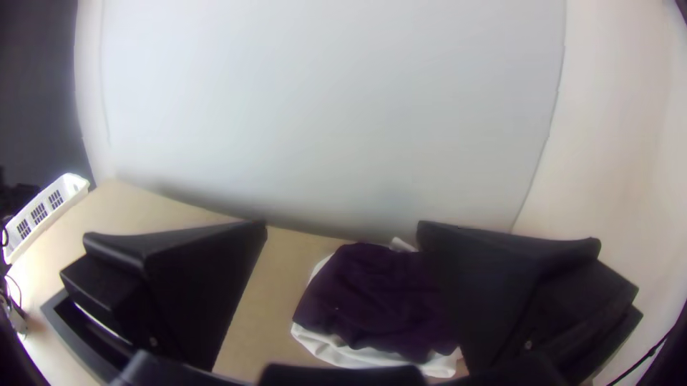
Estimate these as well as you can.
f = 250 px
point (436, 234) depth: 3.4 in
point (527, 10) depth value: 16.3 in
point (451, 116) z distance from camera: 22.6 in
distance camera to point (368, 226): 29.7 in
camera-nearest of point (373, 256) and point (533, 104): point (373, 256)
